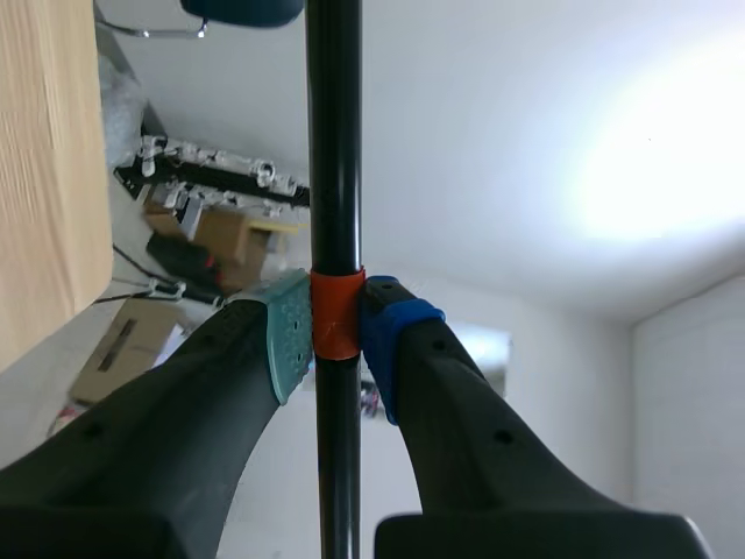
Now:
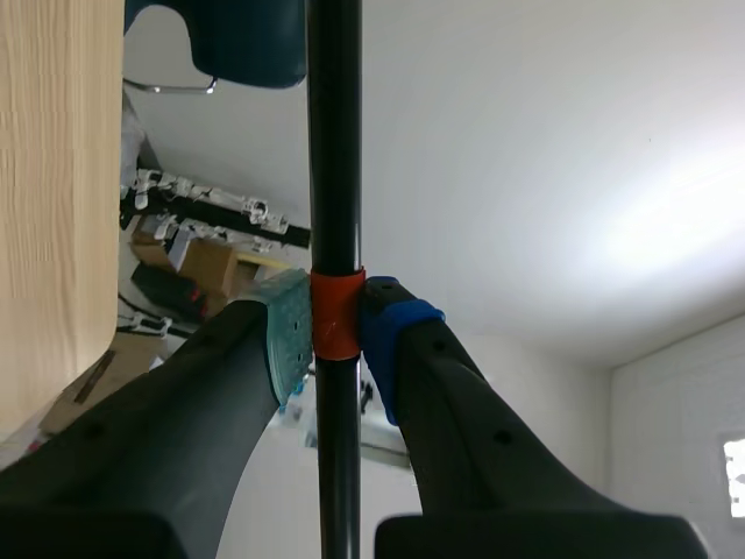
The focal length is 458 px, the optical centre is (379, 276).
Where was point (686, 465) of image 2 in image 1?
[710, 414]
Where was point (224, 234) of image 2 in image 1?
[233, 199]
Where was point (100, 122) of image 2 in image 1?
[74, 44]
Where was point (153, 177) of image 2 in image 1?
[158, 143]
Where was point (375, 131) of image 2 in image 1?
[379, 80]
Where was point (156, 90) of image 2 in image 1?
[145, 35]
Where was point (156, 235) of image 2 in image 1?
[166, 204]
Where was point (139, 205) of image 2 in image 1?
[146, 172]
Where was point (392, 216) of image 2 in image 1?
[402, 171]
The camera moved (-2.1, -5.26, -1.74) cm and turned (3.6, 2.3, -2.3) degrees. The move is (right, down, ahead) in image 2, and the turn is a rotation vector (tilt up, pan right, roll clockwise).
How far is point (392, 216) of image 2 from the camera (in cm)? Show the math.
Match in image 1: (402, 171)
Lens distortion: small
Without the rotation = (402, 171) rotated by (-3.6, -2.3, 2.3) degrees = (387, 202)
Shift in y = 202 - 216 = -14 px
Pixels from centre = 202 - 276 = -74 px
Depth = (focal length · move down - pixels from centre · move ahead) / shift = (458 · (-5.26) - (-74) · (-1.74)) / (-14) = (-2409.08 - 128.76) / (-14) = -2537.84 / (-14) = 181.3 cm
